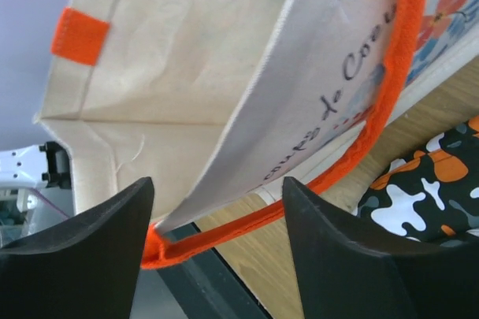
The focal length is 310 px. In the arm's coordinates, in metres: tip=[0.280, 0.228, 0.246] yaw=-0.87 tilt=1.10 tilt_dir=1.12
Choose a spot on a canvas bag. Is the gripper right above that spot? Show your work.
Canvas bag: pixel (103, 132)
Spot straight below the gripper: (216, 182)
Error right in the image ≈ -0.146 m
Error up in the image ≈ 0.038 m
Image right, in the arm's axes = (cos(yaw), sin(yaw)) = (cos(-0.87), sin(-0.87)) = (0.645, -0.764)
Image up, in the arm's axes = (-sin(yaw), cos(yaw)) = (0.764, 0.645)
Move = error right × image right + error up × image up = -0.146 × (0.645, -0.764) + 0.038 × (0.764, 0.645) = (-0.065, 0.136) m
New position = tip + move = (0.280, 0.228) + (-0.065, 0.136) = (0.215, 0.364) m
Length of the move = √((-0.065)² + 0.136²) = 0.151 m
Lined up (within 0.02 m)? 0.151 ≥ 0.02, so no
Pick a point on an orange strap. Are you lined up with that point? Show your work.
Orange strap: pixel (162, 254)
Spot straight below the gripper: (216, 182)
Error right in the image ≈ -0.046 m
Error up in the image ≈ -0.042 m
Image right, in the arm's axes = (cos(yaw), sin(yaw)) = (cos(-0.87), sin(-0.87)) = (0.645, -0.764)
Image up, in the arm's axes = (-sin(yaw), cos(yaw)) = (0.764, 0.645)
Move = error right × image right + error up × image up = -0.046 × (0.645, -0.764) + (-0.042) × (0.764, 0.645) = (-0.062, 0.008) m
New position = tip + move = (0.280, 0.228) + (-0.062, 0.008) = (0.218, 0.236) m
Length of the move = √((-0.062)² + 0.008²) = 0.063 m
Lined up (within 0.02 m)? 0.063 ≥ 0.02, so no
